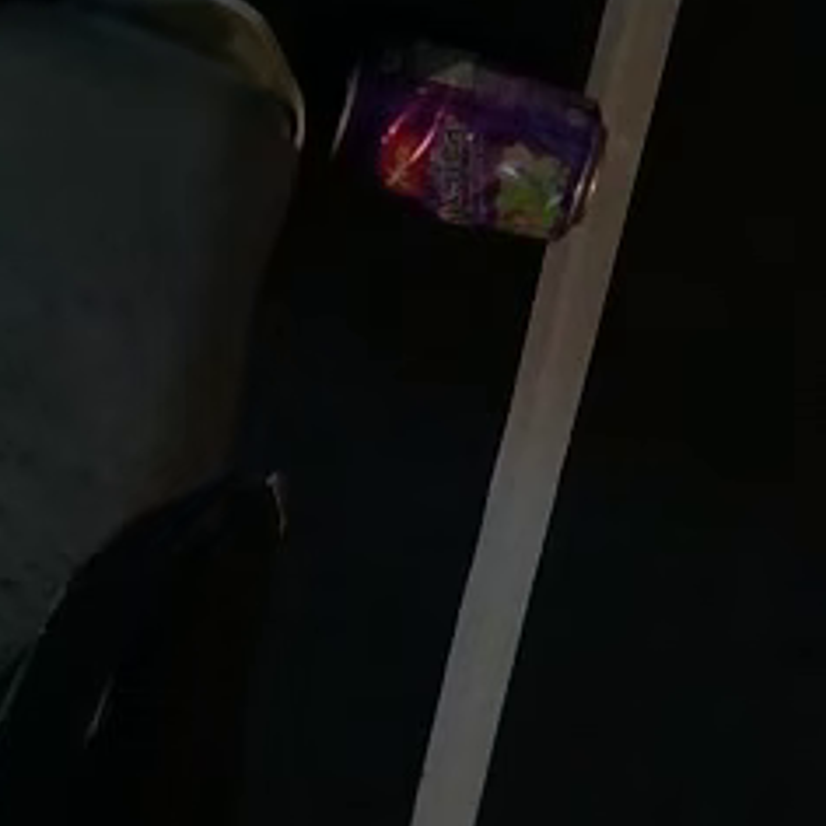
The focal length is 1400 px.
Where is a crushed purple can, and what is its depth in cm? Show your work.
Position in the image: (474, 141)
Edges: (348, 98), (594, 188)
Size in pixels = sqrt((594 - 348)^2 + (188 - 98)^2) = 262 px
Real size ≈ 10.5 cm
Depth = focal length * real size / size in pixels = 1400 * 10.5 / 262 = 56.1 cm
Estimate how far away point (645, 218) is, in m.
0.617
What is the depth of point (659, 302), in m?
0.627
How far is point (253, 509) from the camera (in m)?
0.102
